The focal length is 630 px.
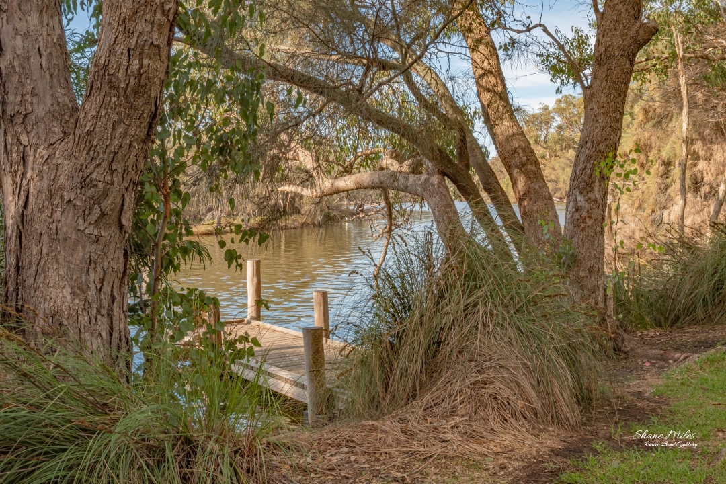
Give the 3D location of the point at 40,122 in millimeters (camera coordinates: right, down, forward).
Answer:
(-1661, -618, 3240)

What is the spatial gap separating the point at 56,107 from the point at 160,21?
2.31 feet

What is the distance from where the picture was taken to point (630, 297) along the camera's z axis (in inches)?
334

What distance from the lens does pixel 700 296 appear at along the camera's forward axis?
767cm

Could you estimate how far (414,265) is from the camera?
15.0 feet

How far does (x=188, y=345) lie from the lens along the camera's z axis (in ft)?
10.5

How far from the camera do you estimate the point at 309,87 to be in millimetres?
6551

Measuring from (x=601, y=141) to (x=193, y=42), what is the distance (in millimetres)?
4178

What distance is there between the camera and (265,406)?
9.95 ft

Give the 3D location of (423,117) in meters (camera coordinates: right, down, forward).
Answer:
(0.67, -1.38, 7.00)

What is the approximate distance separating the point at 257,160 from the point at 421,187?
2158mm

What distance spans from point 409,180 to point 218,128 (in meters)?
3.74

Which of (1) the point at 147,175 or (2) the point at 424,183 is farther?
(2) the point at 424,183

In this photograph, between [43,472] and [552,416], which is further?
[552,416]

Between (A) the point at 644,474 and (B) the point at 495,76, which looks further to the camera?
(B) the point at 495,76

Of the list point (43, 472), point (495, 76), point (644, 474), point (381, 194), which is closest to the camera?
point (43, 472)

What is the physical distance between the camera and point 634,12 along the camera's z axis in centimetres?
640

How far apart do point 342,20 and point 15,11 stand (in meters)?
3.57

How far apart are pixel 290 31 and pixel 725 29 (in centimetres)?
1036

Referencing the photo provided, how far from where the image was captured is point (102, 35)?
10.5 feet

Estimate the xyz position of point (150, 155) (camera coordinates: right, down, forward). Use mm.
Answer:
(-1304, -529, 3854)

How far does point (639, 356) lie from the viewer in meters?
6.32

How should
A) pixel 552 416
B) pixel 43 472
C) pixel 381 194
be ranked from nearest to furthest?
1. pixel 43 472
2. pixel 552 416
3. pixel 381 194
